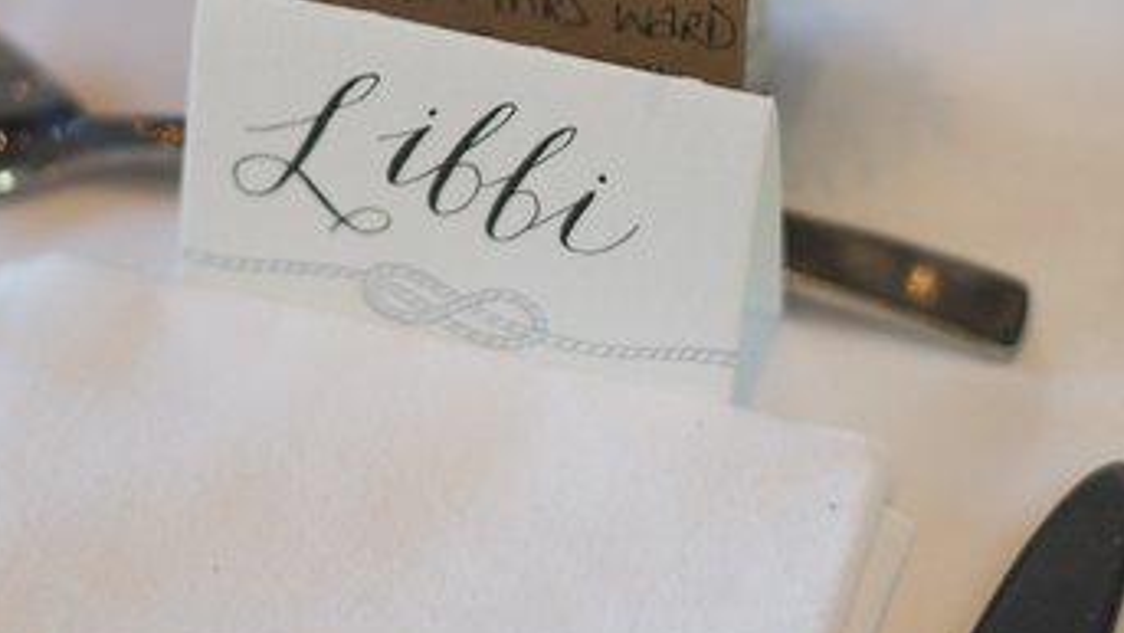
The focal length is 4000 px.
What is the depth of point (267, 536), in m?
0.49
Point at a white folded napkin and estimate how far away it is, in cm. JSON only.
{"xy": [365, 552], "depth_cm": 48.8}
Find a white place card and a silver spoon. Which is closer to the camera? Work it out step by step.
White place card: at (483, 188), depth ~ 50.5 cm
Silver spoon: at (21, 122), depth ~ 56.0 cm
Compare the depths: 50.5 < 56.0
Answer: white place card
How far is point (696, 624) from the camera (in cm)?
47.6
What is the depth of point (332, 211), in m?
0.52
